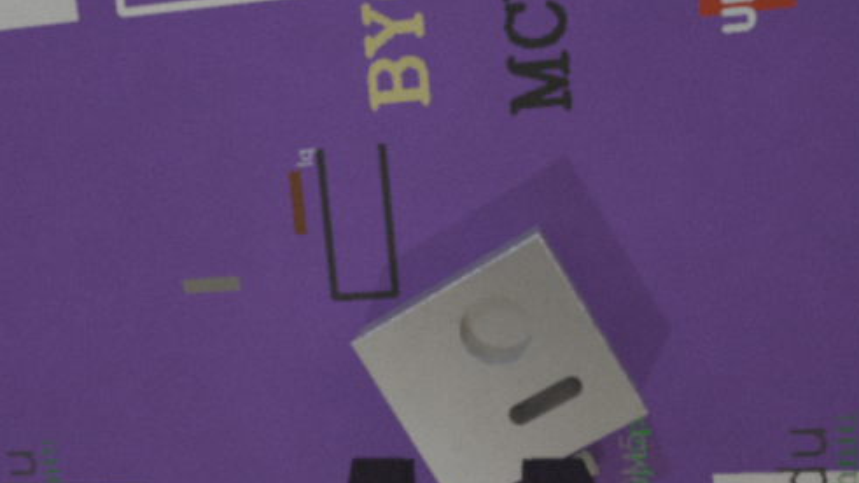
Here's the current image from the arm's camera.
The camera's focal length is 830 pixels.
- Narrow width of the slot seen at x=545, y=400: 0.6 cm
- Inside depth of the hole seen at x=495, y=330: 0.4 cm
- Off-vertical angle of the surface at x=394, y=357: 90 deg
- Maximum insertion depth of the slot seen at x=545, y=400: 1.2 cm
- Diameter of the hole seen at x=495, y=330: 2.0 cm
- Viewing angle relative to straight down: 11 deg
